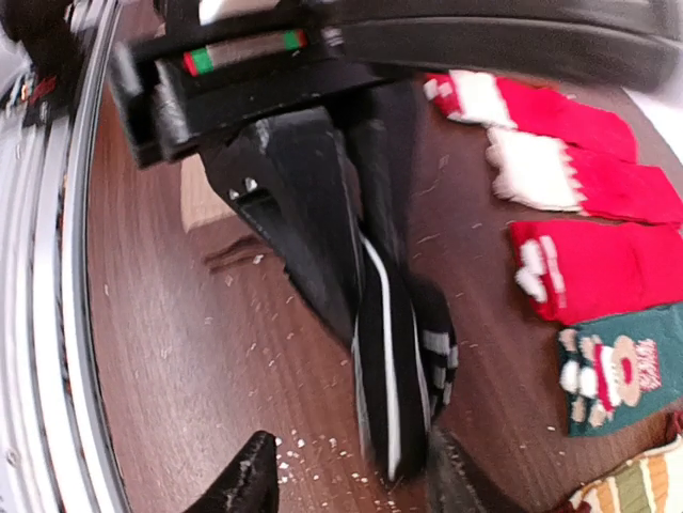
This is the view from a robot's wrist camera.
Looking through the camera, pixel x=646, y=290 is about 24 centimeters away.
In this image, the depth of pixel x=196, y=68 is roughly 7 centimeters.
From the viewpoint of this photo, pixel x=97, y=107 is 28 centimeters away.
